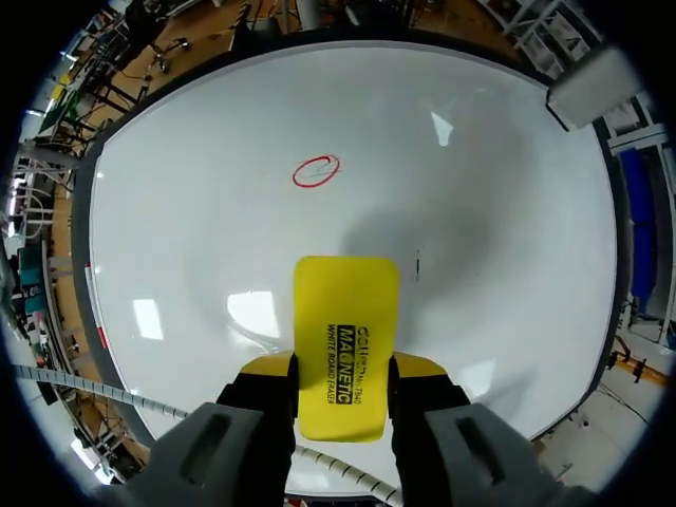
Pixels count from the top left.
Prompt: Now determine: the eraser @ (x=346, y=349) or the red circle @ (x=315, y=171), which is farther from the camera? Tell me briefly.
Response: The red circle, it's more distant.

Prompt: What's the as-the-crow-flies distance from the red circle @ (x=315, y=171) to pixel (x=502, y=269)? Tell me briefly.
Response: About 183 millimetres apart.

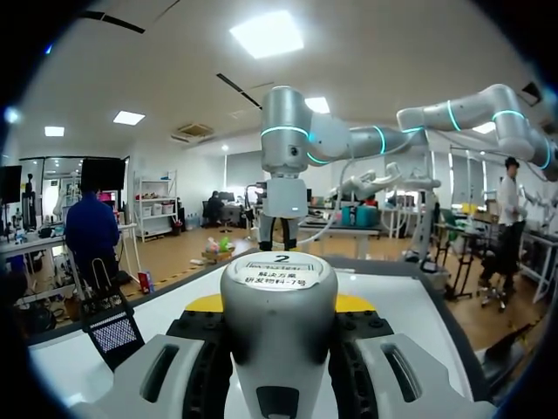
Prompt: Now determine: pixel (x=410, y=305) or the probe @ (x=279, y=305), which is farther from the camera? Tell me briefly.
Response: Pixel (x=410, y=305), it's more distant.

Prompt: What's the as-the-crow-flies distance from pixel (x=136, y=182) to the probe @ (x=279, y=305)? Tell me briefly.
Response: About 5054 millimetres apart.

